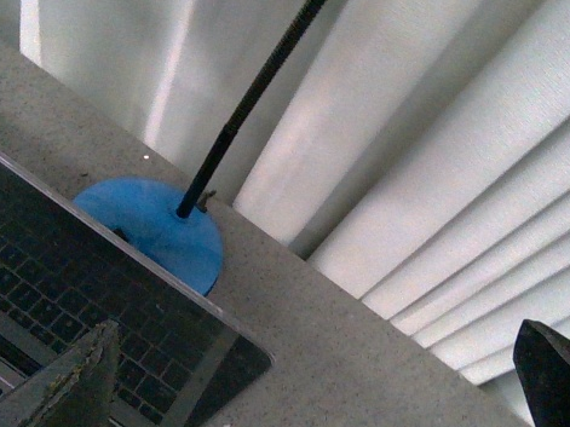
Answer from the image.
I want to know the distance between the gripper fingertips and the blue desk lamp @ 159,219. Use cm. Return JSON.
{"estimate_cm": 33.4}
